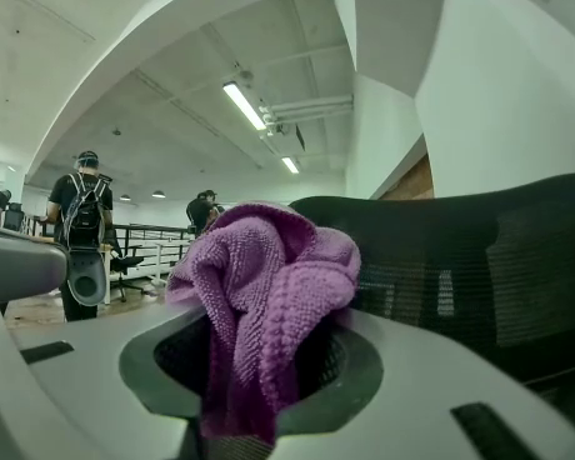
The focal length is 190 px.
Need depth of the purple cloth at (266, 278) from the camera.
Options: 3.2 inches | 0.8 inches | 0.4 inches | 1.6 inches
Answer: 3.2 inches
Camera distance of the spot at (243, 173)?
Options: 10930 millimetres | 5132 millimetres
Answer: 5132 millimetres
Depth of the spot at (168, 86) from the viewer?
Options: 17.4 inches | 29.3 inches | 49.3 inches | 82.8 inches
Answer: 82.8 inches
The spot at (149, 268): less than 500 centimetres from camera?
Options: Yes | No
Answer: Yes
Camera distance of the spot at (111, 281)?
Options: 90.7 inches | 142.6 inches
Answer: 90.7 inches
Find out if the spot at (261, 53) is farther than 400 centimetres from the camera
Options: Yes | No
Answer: No
